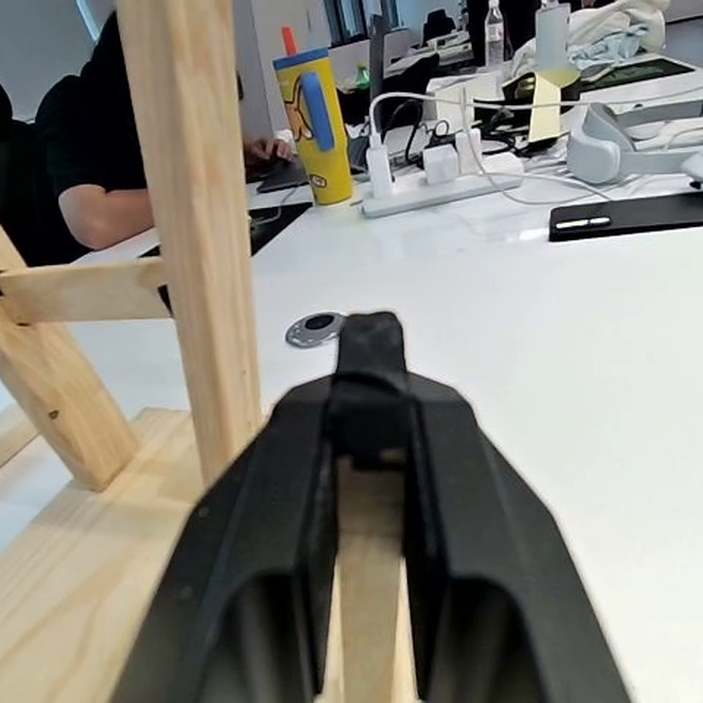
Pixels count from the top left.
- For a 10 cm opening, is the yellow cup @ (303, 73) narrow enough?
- Yes
